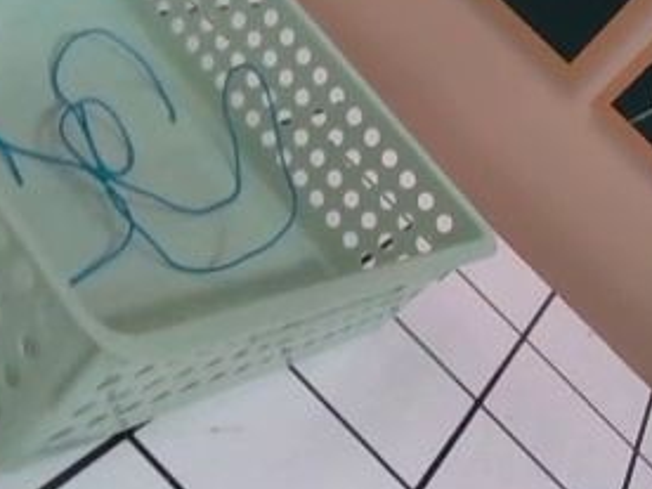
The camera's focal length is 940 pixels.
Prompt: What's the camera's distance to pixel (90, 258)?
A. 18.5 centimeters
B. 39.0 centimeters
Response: B.

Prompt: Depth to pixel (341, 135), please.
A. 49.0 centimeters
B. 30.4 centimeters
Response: A.

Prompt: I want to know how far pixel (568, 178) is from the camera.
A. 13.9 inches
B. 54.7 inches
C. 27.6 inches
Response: C.

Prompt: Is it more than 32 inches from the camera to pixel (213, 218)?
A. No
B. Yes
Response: A.

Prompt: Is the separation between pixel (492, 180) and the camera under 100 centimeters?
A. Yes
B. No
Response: A.

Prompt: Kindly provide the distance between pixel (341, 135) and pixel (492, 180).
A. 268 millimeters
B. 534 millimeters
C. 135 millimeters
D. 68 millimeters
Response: A.

